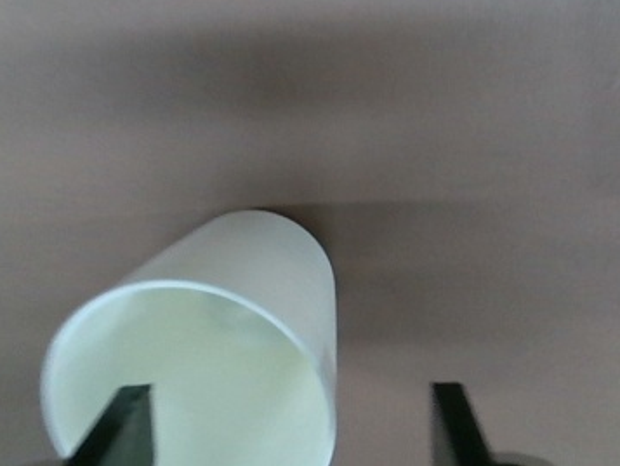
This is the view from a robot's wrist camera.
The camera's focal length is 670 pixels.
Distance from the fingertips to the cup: 8.6 centimeters.
